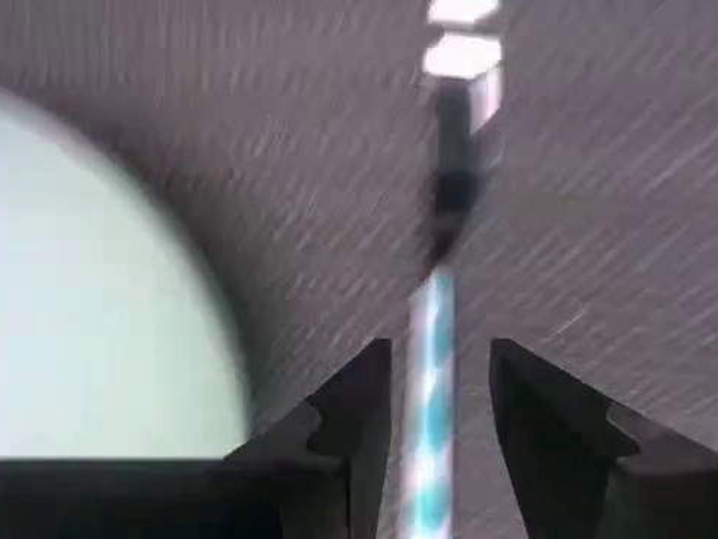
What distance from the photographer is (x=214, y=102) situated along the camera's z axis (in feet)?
0.54

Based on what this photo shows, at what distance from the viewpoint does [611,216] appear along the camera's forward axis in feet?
0.46

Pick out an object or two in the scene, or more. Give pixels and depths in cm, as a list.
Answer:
- teal striped handle (434, 412): 17.7 cm

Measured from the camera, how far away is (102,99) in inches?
6.96

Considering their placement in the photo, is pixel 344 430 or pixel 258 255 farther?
pixel 258 255

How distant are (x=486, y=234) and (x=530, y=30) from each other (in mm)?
59

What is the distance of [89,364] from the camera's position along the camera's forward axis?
20.8cm

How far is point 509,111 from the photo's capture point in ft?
0.46

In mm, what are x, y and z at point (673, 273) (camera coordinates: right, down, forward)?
(95, 1, 139)

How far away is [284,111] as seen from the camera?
15.9 centimetres

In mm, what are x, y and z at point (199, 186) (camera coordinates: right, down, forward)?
(-56, -29, 176)

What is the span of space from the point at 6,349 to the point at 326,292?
0.15 m

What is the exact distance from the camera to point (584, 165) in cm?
13.8

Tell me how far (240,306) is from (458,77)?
0.11m

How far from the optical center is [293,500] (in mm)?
36

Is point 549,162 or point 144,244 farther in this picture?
point 144,244

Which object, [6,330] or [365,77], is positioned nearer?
[365,77]

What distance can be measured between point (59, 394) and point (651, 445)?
23.2 centimetres
